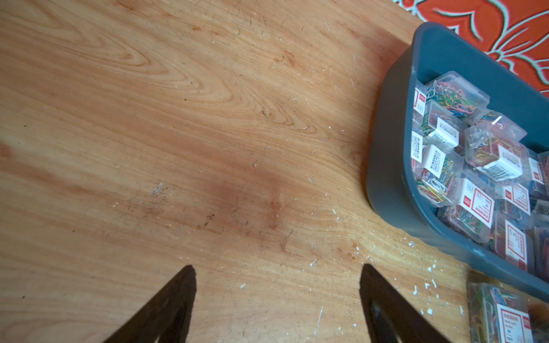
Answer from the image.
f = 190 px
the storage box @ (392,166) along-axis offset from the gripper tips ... 9 cm.
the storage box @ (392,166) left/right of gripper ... Right.
